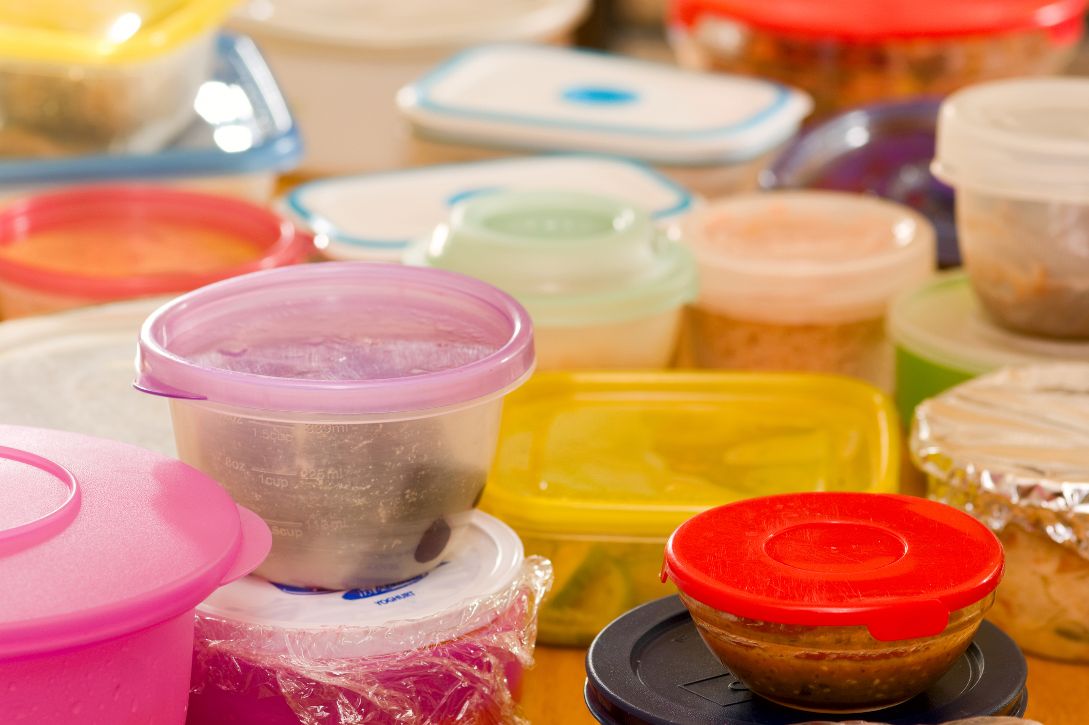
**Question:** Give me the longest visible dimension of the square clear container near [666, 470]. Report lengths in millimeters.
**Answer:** 150 millimeters

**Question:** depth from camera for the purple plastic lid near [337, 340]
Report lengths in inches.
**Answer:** 22 inches

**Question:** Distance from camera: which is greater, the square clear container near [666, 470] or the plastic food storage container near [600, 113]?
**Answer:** the plastic food storage container

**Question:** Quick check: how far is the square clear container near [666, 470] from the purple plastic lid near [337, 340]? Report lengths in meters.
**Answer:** 0.14 meters

